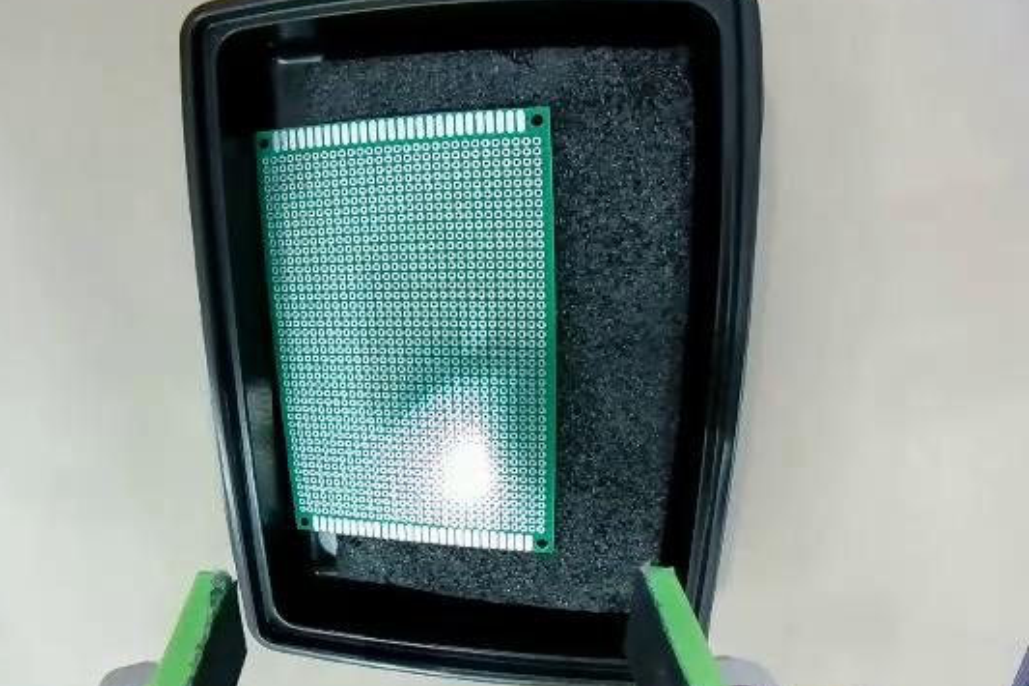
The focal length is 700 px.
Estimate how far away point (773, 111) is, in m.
0.155
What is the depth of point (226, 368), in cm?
18.8
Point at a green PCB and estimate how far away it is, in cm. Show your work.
Location: (412, 325)
Opposite edges: (402, 116), (425, 543)
Size in pixels = sqrt((425 - 402)^2 + (543 - 116)^2) = 428 px
Real size: about 12.1 cm
Distance from the camera = focal length * real size / size in pixels = 700 * 12.1 / 428 = 19.8 cm
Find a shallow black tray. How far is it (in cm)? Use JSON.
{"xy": [730, 298], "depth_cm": 14.7}
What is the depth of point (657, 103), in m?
0.153
